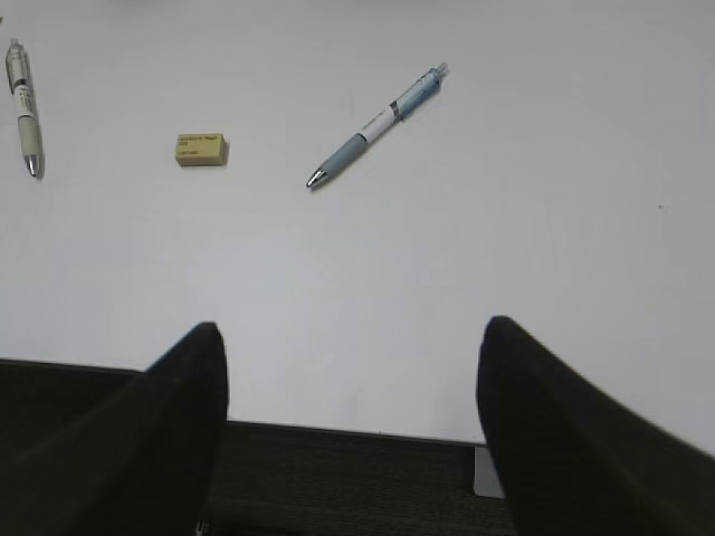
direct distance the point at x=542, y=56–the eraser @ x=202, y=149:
26.2cm
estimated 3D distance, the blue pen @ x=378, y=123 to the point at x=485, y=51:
11.1cm
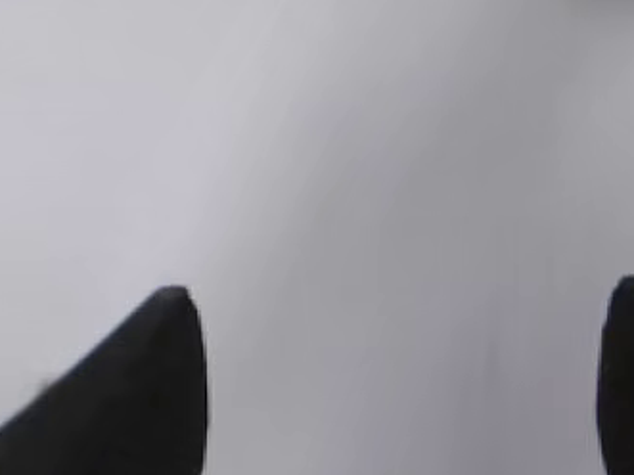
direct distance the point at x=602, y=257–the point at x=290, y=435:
10.6cm
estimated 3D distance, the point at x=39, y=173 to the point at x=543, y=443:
16.5cm
